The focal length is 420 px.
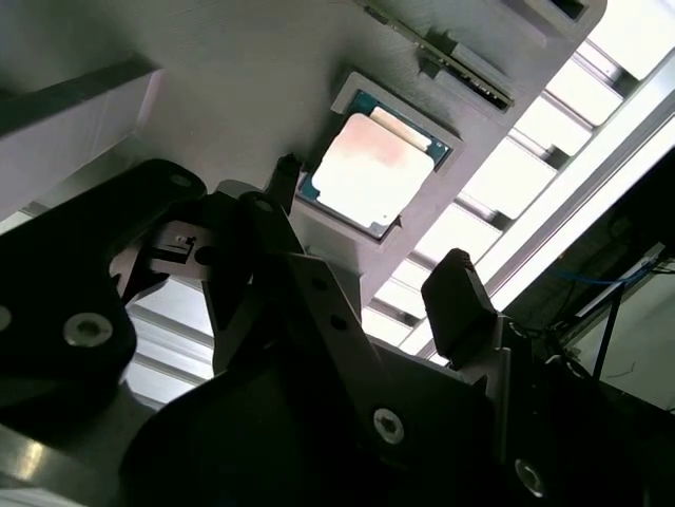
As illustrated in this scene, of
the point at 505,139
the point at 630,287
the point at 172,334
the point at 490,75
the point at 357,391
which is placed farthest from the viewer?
the point at 630,287

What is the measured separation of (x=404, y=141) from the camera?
6.86 inches

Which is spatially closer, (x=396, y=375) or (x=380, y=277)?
(x=396, y=375)

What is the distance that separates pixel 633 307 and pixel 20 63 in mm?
1338

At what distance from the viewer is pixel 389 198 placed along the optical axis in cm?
18.7

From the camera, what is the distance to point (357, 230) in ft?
0.654

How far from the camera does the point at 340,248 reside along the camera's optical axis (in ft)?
0.714

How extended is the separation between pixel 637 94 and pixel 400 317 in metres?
0.160

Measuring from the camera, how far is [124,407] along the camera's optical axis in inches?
2.51

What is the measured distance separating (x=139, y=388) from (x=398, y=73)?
26.2cm

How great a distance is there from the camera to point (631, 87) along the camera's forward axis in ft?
0.593

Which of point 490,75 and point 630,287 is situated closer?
point 490,75

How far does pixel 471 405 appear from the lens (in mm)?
86

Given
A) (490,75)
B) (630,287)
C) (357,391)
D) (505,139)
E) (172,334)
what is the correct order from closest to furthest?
(357,391)
(490,75)
(505,139)
(172,334)
(630,287)

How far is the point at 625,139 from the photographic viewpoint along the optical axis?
0.627 ft

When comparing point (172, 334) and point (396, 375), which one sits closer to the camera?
point (396, 375)

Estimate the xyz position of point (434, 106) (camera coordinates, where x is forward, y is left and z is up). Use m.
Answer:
(0.179, -0.042, 0.062)

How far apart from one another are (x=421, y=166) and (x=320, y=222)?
58mm

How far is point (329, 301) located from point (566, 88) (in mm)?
160

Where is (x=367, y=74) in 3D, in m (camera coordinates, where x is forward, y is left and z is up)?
(0.172, -0.013, 0.073)

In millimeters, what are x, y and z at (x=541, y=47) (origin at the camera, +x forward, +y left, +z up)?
(165, -82, 81)

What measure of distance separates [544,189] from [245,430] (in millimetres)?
193

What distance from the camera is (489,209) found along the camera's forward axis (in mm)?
212
